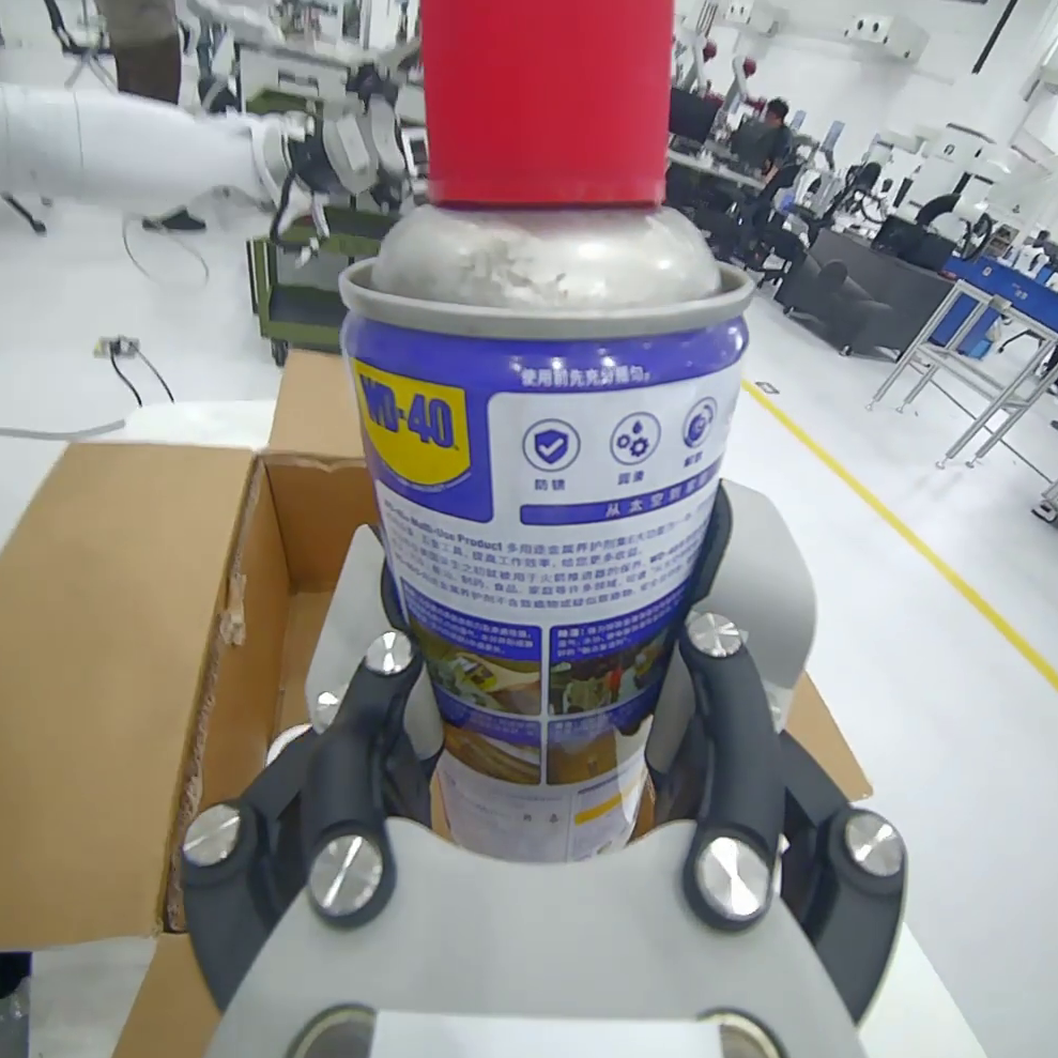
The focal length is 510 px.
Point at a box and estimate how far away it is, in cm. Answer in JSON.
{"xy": [119, 676], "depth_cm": 25.3}
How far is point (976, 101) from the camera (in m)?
3.929
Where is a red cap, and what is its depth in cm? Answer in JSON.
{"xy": [527, 120], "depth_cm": 5.9}
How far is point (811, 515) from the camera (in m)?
1.989
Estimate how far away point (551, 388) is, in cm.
6.1
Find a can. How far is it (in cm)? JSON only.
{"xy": [547, 370], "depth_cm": 6.0}
